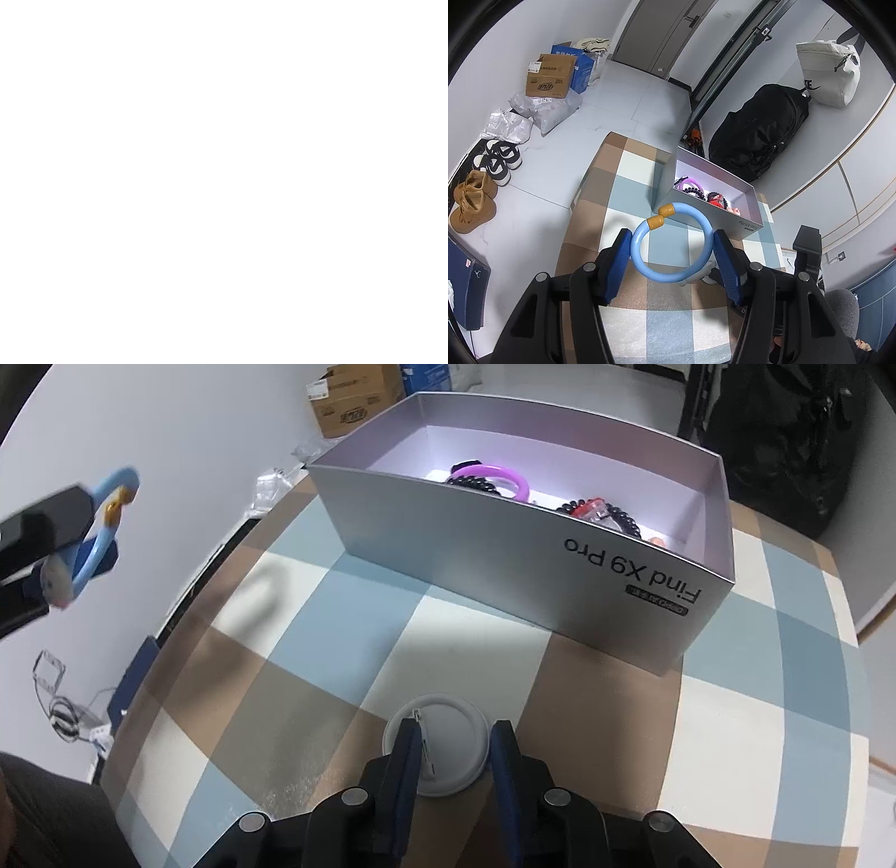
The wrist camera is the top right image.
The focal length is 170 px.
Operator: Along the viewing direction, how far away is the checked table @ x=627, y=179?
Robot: 26.6 centimeters.
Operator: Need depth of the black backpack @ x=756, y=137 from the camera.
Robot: 49.9 centimeters.
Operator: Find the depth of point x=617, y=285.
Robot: 7.4 centimeters.
